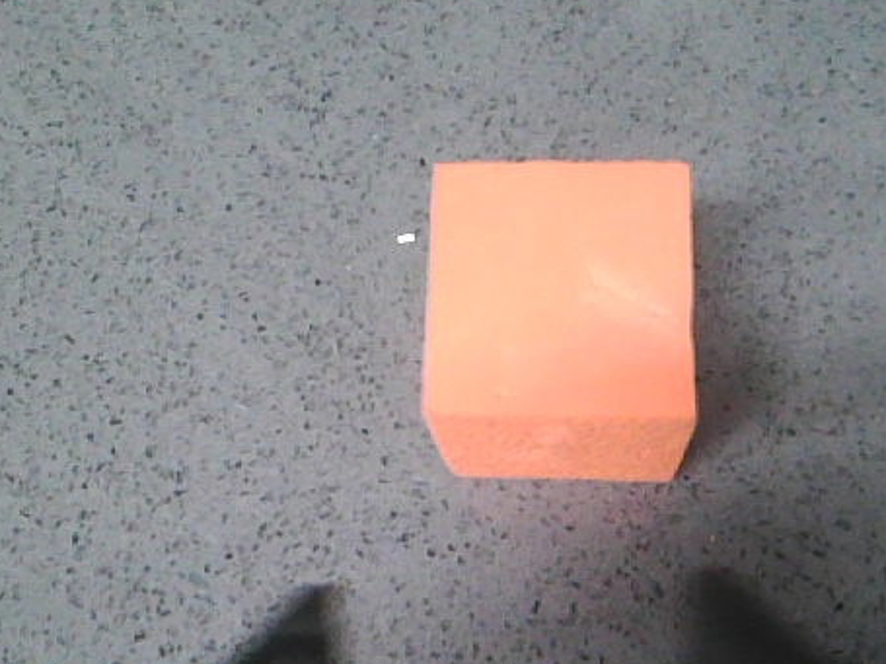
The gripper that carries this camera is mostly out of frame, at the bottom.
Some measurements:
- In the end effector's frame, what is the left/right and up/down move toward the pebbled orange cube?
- Right: 0.3 in / up: 0.9 in
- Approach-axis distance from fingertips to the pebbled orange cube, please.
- ~4.5 in
